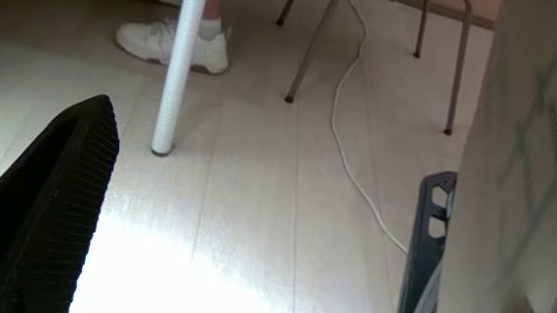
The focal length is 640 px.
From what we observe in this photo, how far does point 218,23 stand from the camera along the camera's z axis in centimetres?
157.1

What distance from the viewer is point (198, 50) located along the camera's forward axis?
156.6 cm

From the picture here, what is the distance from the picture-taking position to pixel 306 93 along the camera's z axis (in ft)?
5.471

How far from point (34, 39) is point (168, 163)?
487 mm

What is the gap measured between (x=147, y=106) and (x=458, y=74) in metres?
0.825

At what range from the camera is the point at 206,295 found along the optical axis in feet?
3.746

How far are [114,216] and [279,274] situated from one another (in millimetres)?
328

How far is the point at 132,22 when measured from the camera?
61.36 inches

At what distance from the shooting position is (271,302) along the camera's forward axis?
3.829 ft

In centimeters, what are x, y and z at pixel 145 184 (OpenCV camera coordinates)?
(-26.7, 5.5, 129.3)

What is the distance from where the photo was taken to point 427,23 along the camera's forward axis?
2160 mm

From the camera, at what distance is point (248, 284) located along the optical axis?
1187 millimetres

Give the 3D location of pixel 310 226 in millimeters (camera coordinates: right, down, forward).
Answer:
(65, 144, 1330)

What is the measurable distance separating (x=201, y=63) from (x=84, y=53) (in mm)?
280

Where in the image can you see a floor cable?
[334, 110]

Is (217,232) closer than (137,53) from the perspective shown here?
Yes
